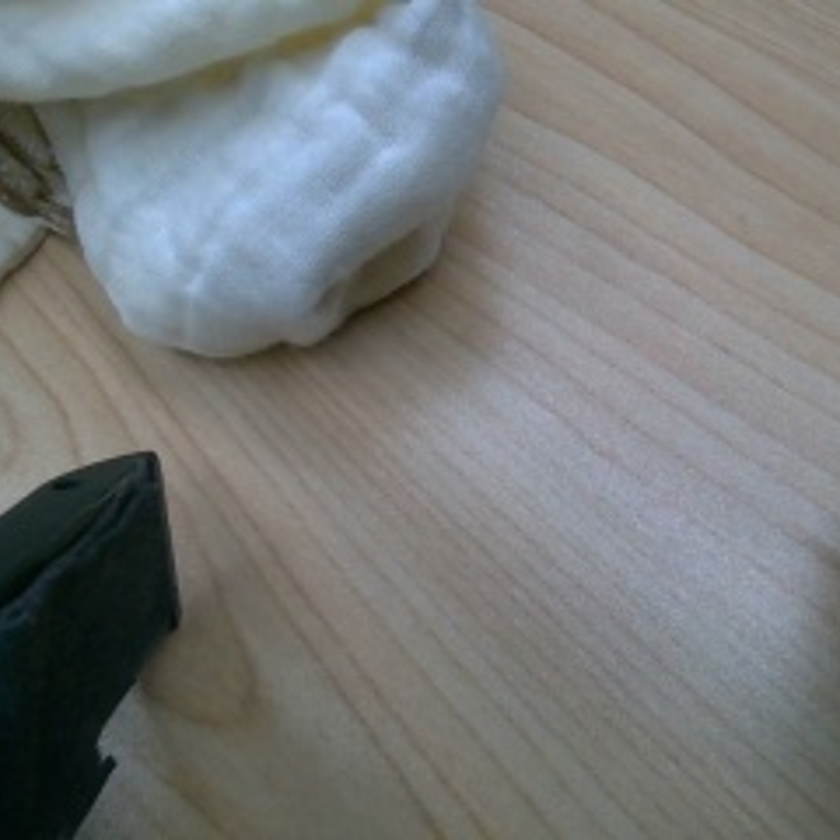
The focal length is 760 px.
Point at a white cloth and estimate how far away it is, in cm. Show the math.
Pixel: (267, 176)
Edge pixels: (260, 53), (339, 322)
Apparent span = √((339 − 260)² + (322 − 53)²) = 280 px
Physical span ≈ 3.5 cm
Distance = focal length × physical span / apparent span = 760 × 3.5 / 280 = 9.5 cm
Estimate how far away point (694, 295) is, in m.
0.117
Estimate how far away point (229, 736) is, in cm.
8.9
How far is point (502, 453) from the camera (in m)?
0.105
